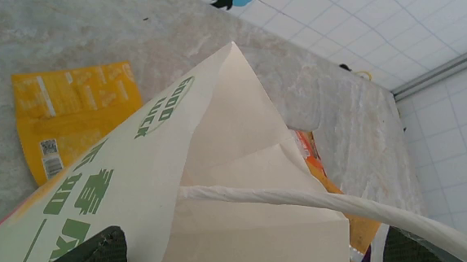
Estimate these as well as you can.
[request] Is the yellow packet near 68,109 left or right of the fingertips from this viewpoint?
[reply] left
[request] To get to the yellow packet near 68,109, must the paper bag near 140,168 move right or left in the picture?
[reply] left
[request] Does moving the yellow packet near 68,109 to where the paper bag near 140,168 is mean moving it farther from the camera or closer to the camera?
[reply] closer
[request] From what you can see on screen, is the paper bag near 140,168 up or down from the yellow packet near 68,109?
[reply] down
